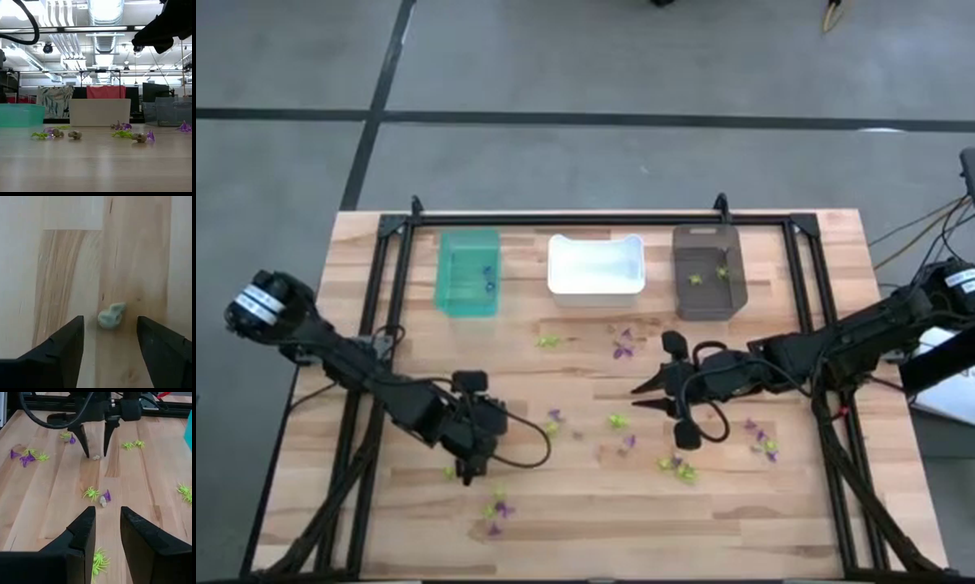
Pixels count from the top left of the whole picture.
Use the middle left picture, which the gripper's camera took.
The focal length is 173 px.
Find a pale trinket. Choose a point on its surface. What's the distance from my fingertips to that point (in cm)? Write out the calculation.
Where the fingertips would meet: at (112, 323), depth ≈ 11.0 cm
Pale trinket: at (111, 315), depth ≈ 10.9 cm
Forward = object depth - fingertip depth = 10.9 - 11.0 = -0.1 cm
Right of the fingertips ≈ 0.0 cm
Down from the fingertips ≈ -0.6 cm
Total distance = √(forward² + right² + down²) = √((-0.1)² + 0.0² + (-0.6)²) = 0.6 cm
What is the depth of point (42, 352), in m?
0.062
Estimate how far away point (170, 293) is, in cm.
10.7
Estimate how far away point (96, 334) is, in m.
0.112
